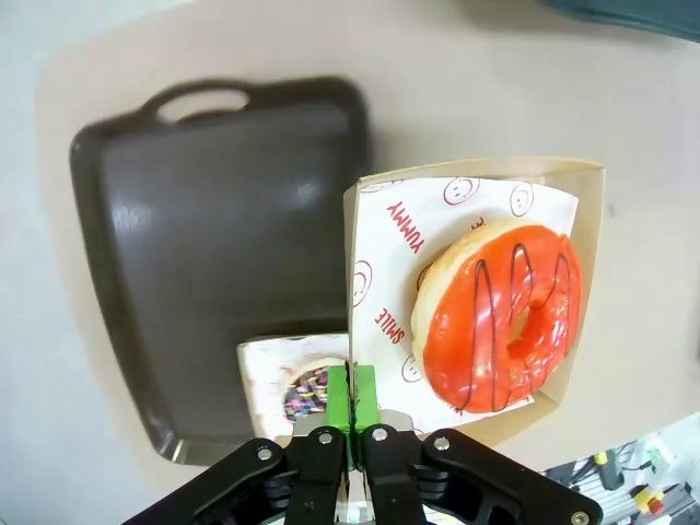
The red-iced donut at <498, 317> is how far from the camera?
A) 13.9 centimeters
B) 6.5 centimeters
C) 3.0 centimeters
A
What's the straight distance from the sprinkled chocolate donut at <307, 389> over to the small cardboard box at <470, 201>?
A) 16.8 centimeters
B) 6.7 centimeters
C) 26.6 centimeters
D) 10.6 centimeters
C
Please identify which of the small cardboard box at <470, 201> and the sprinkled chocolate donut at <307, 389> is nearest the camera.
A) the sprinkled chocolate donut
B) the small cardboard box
B
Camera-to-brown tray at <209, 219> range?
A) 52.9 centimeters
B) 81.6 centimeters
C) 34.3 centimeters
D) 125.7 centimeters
C
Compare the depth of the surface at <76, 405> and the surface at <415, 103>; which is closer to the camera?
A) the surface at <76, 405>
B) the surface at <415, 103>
B
